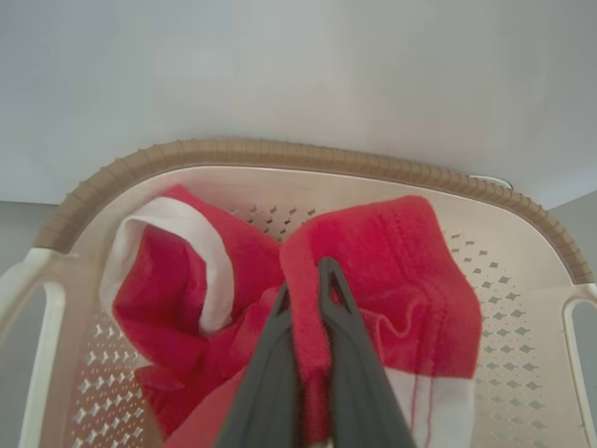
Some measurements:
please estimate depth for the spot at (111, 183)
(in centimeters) Approximately 17.4 centimeters
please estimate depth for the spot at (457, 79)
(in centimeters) Approximately 14.7 centimeters
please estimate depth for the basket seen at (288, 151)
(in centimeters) Approximately 19.5 centimeters
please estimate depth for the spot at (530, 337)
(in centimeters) Approximately 18.8 centimeters
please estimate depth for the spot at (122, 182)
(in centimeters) Approximately 17.9 centimeters
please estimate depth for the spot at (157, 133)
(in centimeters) Approximately 18.4 centimeters
